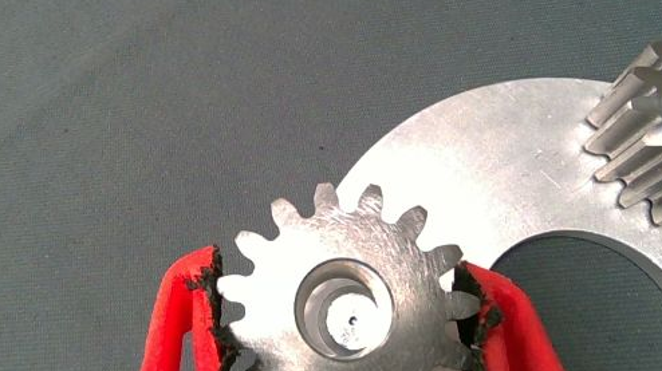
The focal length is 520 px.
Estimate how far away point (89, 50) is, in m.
0.171
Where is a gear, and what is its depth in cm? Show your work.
Position in the image: (349, 307)
Edge pixels: (233, 338), (474, 298)
Size in the image = sqrt((474 - 233)^2 + (338 - 298)^2) = 244 px
Actual size ≈ 3.8 cm
Depth = focal length * actual size / size in the image = 520 * 3.8 / 244 = 8.1 cm
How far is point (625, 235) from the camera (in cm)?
12.5
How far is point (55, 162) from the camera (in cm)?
15.8
